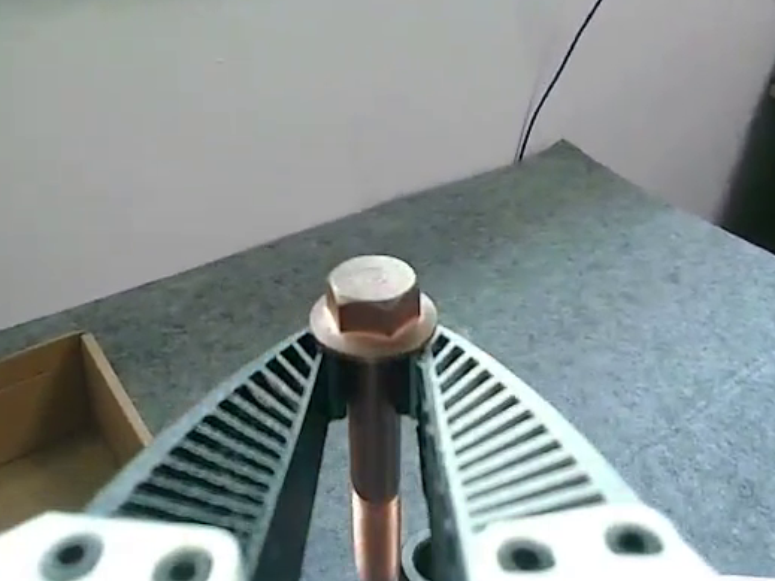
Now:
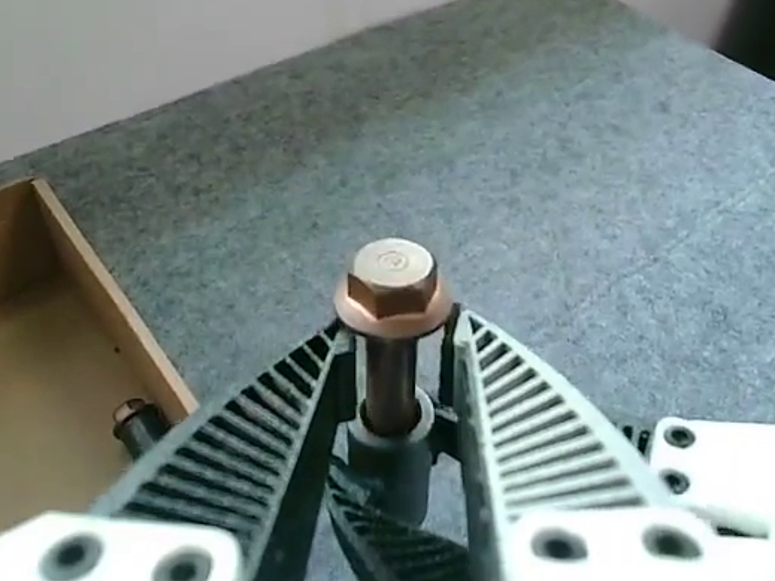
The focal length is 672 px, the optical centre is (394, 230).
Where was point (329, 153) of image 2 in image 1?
hidden
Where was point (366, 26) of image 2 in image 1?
[391, 197]
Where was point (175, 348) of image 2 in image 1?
hidden
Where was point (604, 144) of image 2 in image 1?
[618, 312]
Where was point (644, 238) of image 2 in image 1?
[664, 407]
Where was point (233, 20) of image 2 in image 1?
[272, 191]
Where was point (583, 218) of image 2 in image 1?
[602, 385]
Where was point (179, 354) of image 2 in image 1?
hidden
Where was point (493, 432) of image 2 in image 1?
on the gripper
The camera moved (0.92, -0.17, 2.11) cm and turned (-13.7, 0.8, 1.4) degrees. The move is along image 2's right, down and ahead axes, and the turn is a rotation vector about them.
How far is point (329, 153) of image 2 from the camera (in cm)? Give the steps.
Same point in image 1: hidden, so can't triangulate
Estimated depth ≈ 45.4 cm
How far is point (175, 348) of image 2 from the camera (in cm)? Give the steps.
Same point in image 1: hidden, so can't triangulate
Estimated depth ≈ 33.5 cm
